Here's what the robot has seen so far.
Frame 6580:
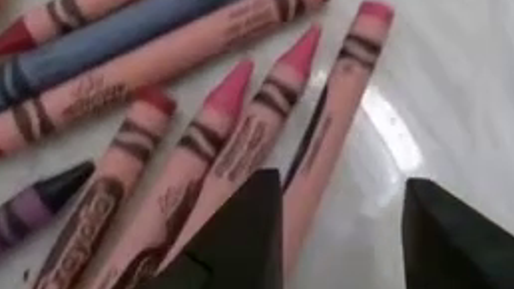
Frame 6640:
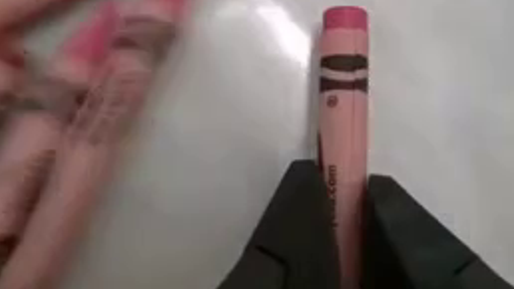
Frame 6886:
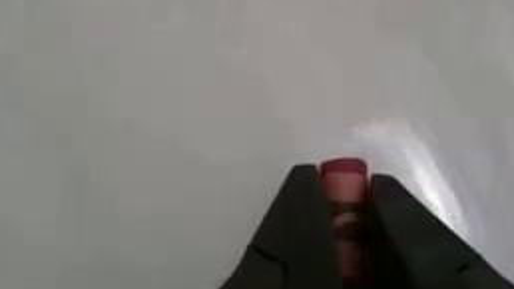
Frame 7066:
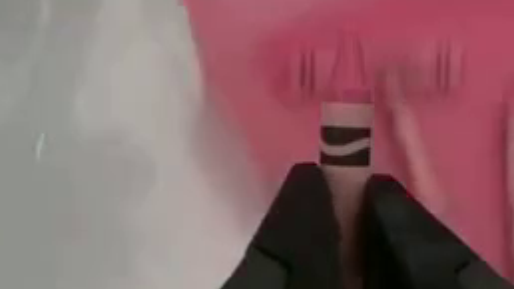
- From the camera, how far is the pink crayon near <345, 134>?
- 4.1 inches
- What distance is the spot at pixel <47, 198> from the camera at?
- 10.4 inches
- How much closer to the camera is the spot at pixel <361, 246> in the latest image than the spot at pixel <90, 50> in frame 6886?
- 2.1 inches
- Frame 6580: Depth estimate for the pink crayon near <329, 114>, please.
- 5.3 inches
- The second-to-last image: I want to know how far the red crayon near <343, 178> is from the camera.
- 4.0 inches
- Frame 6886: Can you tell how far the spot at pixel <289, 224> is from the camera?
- 3.3 inches
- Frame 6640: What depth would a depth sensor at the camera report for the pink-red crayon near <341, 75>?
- 4.3 inches
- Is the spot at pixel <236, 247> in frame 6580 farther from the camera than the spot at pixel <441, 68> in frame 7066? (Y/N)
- N
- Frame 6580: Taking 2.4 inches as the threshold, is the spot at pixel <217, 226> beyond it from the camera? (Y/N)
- Y
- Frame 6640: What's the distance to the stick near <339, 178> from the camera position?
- 4.1 inches
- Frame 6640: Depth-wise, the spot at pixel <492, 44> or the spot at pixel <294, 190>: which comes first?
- the spot at pixel <294, 190>
